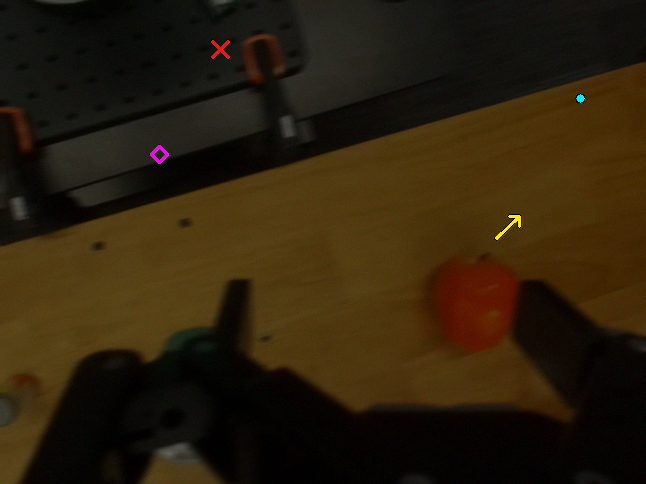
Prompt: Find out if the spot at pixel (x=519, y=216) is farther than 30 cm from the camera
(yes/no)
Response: Yes

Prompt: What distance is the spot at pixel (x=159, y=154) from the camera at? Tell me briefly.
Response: Looks like 44.5 cm.

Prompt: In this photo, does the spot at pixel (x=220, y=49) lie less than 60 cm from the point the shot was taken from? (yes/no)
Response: Yes

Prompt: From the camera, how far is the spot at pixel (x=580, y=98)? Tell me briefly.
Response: About 52.2 cm.

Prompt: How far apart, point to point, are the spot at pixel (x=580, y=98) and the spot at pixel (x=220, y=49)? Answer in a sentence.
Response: I'd say 36.5 cm.

